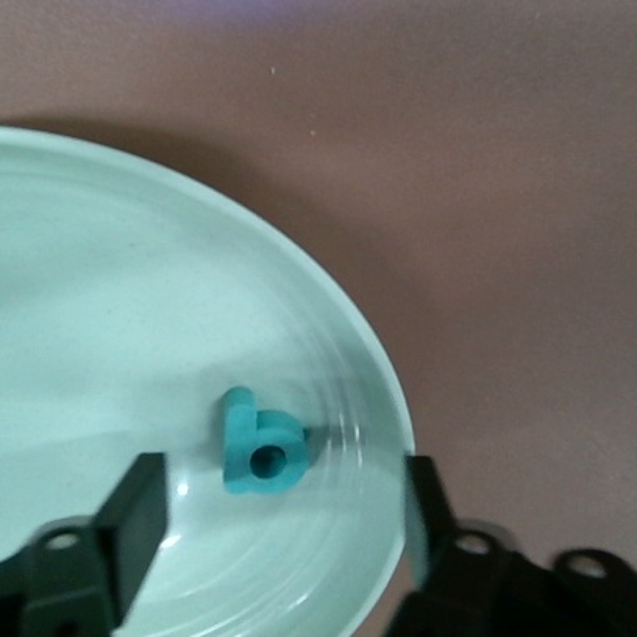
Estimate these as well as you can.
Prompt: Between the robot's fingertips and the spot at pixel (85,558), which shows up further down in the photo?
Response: the spot at pixel (85,558)

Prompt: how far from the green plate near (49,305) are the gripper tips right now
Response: roughly 7.8 cm

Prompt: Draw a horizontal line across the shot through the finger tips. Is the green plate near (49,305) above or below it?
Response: above

